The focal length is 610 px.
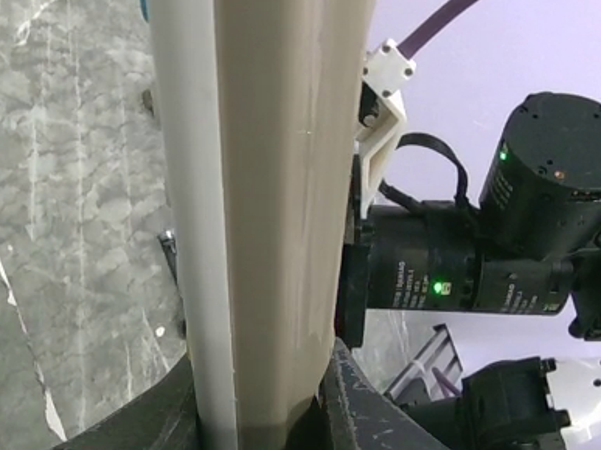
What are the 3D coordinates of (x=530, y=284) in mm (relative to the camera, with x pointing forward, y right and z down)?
(307, 117, 31)

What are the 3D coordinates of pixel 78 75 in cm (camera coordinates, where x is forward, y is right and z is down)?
(35.7, -12.8, -8.6)

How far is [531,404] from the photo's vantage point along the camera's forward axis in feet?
1.549

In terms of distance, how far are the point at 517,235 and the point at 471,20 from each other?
1.867ft

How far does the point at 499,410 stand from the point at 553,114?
0.969 feet

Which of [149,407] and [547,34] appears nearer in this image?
[149,407]

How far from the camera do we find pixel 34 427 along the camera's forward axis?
249mm

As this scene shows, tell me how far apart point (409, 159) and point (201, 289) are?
0.776 meters

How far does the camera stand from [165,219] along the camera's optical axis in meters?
0.380

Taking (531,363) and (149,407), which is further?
(531,363)

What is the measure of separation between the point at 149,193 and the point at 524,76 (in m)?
0.554

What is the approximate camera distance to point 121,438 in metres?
0.081

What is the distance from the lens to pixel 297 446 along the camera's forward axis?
0.103 metres

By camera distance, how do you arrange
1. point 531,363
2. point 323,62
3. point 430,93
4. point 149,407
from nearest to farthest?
point 323,62
point 149,407
point 531,363
point 430,93

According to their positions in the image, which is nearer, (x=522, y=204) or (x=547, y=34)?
(x=522, y=204)

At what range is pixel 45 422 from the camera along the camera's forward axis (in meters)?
0.254

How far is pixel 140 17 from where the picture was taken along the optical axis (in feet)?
1.433

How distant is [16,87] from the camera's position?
0.312 metres

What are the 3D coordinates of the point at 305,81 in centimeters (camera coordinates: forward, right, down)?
(5.9, 0.0, -1.4)

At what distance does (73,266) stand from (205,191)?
0.257m

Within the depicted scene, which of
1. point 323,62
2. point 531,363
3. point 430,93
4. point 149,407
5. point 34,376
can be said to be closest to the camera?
point 323,62

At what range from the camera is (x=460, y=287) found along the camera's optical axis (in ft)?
1.013

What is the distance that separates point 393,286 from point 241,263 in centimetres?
24.5
